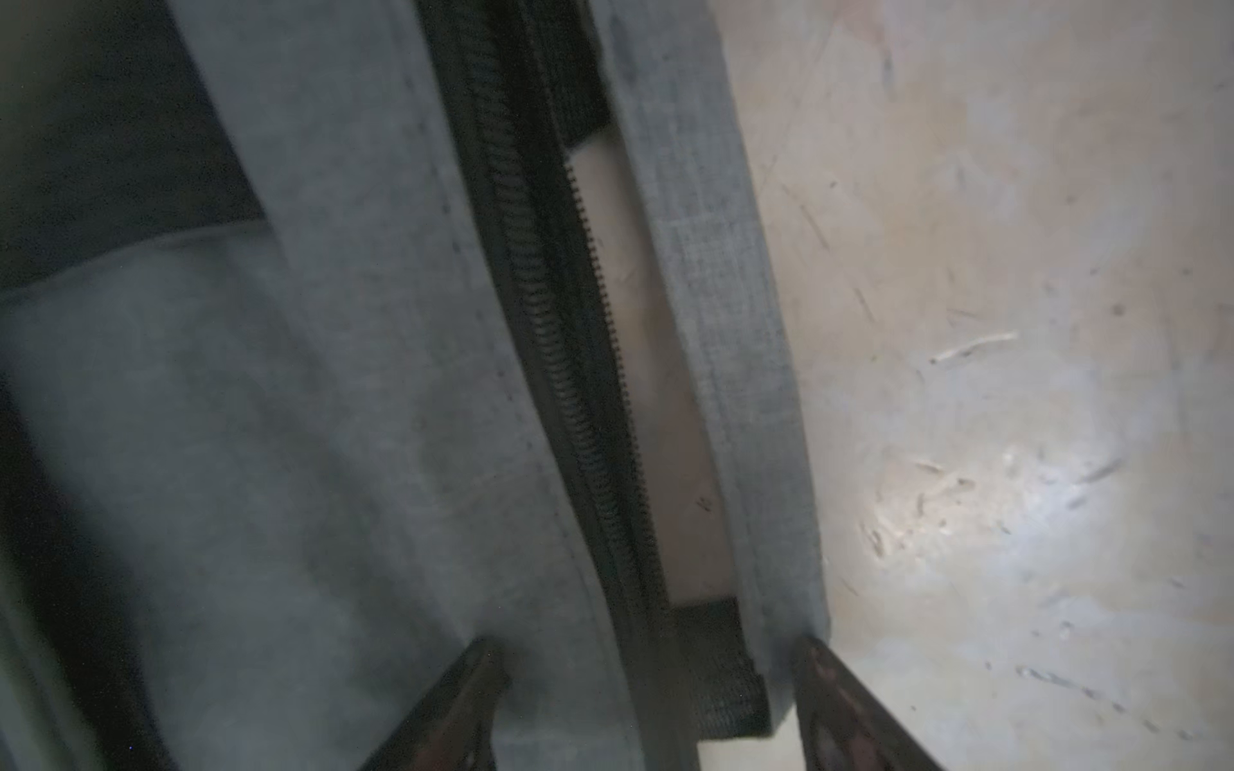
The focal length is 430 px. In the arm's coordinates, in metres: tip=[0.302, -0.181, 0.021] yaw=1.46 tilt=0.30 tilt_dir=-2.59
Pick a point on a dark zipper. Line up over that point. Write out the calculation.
Dark zipper: at (520, 146)
Spot straight below the gripper: (622, 635)
Offset right in the picture ≈ -0.015 m
Offset up in the picture ≈ 0.093 m
Picture right, in the arm's axes = (cos(yaw), sin(yaw)) = (cos(1.46), sin(1.46)) = (0.111, 0.994)
Picture up, in the arm's axes = (-sin(yaw), cos(yaw)) = (-0.994, 0.111)
Move = offset right · picture right + offset up · picture up = -0.015 · (0.111, 0.994) + 0.093 · (-0.994, 0.111) = (-0.094, -0.005) m
Target = tip + move = (0.302, -0.181) + (-0.094, -0.005) = (0.208, -0.186) m
Distance to move = √((-0.094)² + (-0.005)²) = 0.094 m
Lined up before the move (within 0.02 m)? 0.094 ≥ 0.02, so no
